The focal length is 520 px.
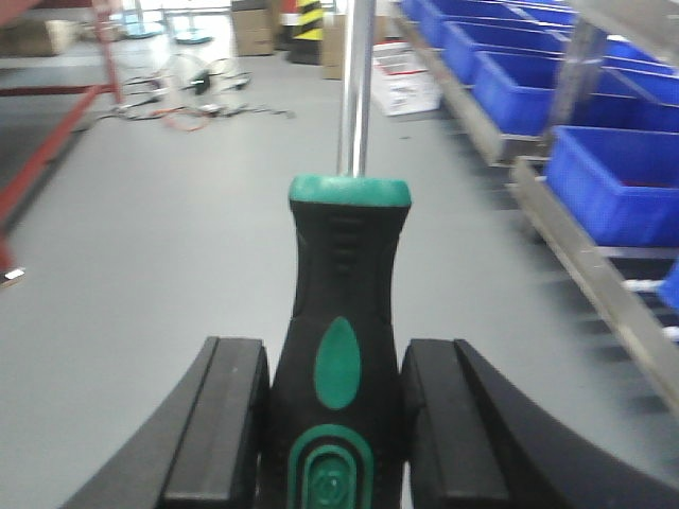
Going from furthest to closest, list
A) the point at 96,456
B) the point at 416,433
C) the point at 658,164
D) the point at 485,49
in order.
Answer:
the point at 485,49 > the point at 658,164 > the point at 96,456 > the point at 416,433

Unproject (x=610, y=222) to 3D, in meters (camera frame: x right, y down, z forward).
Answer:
(0.636, -0.034, 1.233)

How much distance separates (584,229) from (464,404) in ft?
4.430

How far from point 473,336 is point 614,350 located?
1.256ft

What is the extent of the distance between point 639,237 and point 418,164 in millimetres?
1167

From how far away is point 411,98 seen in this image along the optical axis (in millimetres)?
2710

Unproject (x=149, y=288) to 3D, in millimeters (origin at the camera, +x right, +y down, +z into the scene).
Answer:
(-608, 169, 1698)

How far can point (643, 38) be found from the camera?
3.284 feet

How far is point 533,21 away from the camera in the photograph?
2.433 m

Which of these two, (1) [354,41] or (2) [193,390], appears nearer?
(2) [193,390]

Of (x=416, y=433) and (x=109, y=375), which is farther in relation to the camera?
(x=109, y=375)

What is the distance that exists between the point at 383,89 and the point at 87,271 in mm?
1696

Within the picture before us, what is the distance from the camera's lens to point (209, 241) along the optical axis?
1900 millimetres

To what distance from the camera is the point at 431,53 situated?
2.417 metres

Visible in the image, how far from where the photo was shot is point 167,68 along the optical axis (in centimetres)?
334.5

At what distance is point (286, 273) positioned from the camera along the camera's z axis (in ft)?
5.747

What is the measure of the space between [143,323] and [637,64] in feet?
6.822

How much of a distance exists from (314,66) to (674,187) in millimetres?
2316

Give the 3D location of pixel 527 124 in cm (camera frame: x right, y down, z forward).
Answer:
(62.5, -37.0, 173.7)

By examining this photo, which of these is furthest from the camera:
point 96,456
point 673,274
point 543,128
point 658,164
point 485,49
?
point 485,49

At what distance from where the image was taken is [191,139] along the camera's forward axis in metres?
2.552

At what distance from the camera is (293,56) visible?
340.6 cm

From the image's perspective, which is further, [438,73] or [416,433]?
[438,73]
